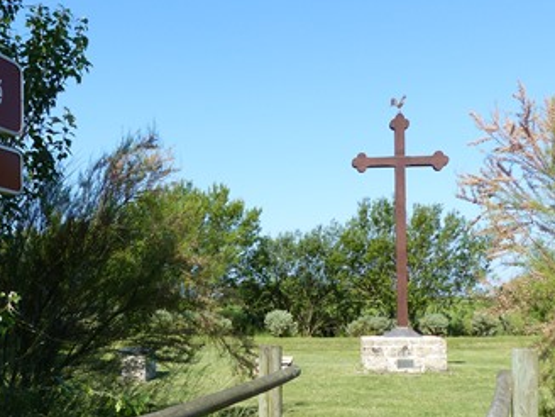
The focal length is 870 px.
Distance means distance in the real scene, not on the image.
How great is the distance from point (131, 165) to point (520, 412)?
417cm

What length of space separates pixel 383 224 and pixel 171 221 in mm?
33424

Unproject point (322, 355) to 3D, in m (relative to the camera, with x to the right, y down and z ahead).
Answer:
(1.21, 3.99, 23.52)

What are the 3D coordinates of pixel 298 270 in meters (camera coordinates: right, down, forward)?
(0.97, 2.92, 40.81)

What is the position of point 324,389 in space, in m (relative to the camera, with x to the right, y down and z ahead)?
(0.75, 2.93, 13.98)

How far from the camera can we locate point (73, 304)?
756 cm

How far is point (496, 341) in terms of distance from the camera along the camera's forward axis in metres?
28.6

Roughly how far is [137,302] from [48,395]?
50.4 inches

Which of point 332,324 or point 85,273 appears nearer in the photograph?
point 85,273

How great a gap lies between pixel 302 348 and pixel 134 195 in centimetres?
1853

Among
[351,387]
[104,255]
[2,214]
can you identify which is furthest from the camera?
[351,387]

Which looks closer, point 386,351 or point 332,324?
point 386,351

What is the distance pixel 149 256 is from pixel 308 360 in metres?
13.9

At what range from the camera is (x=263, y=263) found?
4135 centimetres

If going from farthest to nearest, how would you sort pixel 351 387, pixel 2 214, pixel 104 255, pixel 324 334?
pixel 324 334 → pixel 351 387 → pixel 104 255 → pixel 2 214

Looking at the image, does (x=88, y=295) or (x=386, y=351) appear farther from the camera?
(x=386, y=351)

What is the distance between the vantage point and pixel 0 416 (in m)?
6.39

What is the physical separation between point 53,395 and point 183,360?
4.79 feet

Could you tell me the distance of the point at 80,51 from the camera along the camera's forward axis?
6803 millimetres

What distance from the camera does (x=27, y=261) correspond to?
7376 millimetres

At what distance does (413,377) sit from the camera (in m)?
15.5

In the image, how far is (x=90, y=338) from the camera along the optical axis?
25.1 feet

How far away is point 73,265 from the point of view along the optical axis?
7.60 metres
